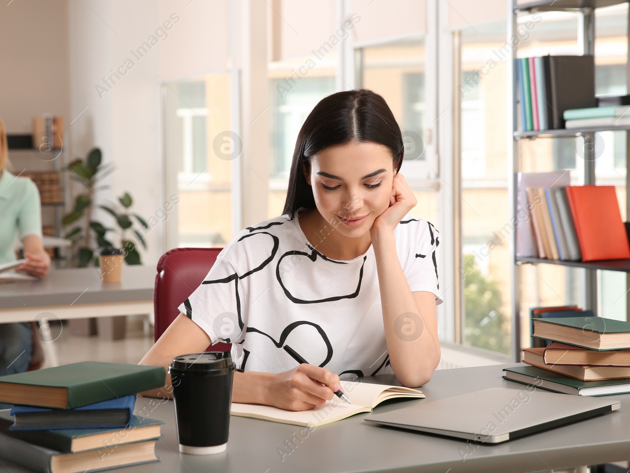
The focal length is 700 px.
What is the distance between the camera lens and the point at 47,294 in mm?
2372

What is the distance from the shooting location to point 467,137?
136 inches

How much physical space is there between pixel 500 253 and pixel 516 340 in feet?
2.53

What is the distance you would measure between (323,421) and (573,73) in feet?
6.40

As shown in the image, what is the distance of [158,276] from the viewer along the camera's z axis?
162cm

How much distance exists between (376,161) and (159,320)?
62 cm

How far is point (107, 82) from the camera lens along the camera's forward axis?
20.8 feet

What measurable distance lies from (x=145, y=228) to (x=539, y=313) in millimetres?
4770

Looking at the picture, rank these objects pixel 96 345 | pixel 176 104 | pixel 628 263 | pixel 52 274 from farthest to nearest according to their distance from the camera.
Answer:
pixel 176 104
pixel 96 345
pixel 52 274
pixel 628 263

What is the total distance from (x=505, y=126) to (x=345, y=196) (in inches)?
82.9

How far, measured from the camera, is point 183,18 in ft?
19.7

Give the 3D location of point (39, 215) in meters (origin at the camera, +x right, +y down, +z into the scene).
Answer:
(-1.23, -0.09, 3.14)

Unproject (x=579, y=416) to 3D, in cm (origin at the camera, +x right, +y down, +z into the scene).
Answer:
(39, 26, 103)

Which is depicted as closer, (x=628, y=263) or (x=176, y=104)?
(x=628, y=263)

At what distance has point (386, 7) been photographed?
3807 mm

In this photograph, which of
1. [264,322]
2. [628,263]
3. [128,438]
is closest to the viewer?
[128,438]

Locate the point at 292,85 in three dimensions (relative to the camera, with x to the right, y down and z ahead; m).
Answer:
(-0.16, -1.05, 4.91)

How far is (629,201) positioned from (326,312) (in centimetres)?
161

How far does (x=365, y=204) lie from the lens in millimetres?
1423

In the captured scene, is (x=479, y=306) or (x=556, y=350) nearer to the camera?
(x=556, y=350)

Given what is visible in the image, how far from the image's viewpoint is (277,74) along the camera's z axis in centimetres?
510

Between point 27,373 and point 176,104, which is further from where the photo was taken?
point 176,104

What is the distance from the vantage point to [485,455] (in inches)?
35.0
